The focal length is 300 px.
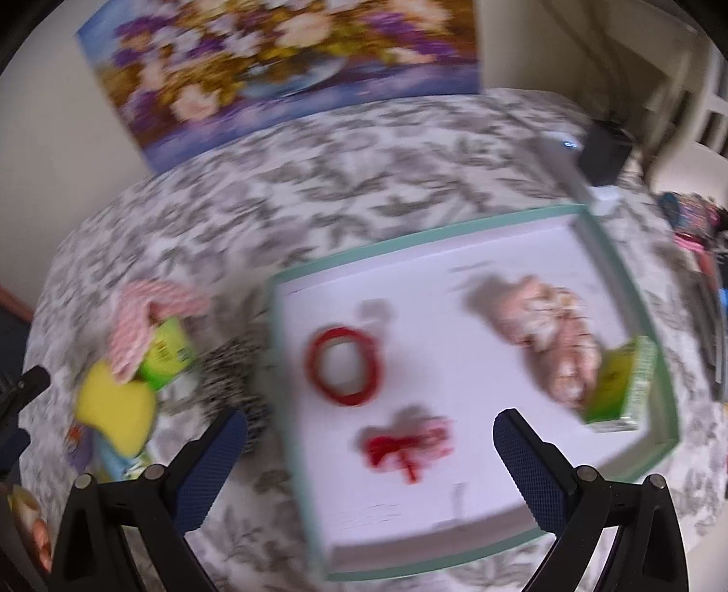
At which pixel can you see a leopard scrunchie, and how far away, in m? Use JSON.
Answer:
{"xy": [232, 378], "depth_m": 0.198}

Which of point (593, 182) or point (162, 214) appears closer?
point (593, 182)

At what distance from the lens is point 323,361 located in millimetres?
218

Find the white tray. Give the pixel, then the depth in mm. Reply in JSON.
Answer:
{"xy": [613, 260], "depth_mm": 191}

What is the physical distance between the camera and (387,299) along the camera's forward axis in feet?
0.761

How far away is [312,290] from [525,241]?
19.3 cm

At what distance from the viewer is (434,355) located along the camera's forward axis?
20.6 centimetres

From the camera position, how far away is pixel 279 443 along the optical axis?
19.8cm

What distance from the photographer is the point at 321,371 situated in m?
0.214

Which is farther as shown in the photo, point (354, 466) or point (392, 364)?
point (392, 364)

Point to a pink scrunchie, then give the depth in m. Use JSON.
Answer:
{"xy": [550, 339], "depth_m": 0.169}

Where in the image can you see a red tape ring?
(345,368)

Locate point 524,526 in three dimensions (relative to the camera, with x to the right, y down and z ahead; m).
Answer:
(0.111, 0.155, 0.134)

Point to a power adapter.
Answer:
[603, 151]

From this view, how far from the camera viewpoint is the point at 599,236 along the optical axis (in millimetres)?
203

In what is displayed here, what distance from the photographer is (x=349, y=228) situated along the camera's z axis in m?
0.274

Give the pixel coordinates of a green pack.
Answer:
(620, 387)

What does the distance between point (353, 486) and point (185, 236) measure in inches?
13.24

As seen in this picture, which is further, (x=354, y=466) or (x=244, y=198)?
(x=244, y=198)

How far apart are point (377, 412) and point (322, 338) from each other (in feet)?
0.217

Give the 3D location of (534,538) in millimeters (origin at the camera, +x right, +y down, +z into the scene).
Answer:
(106, 145, 113)

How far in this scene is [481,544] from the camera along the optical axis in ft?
0.444

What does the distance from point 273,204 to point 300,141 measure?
0.392 feet
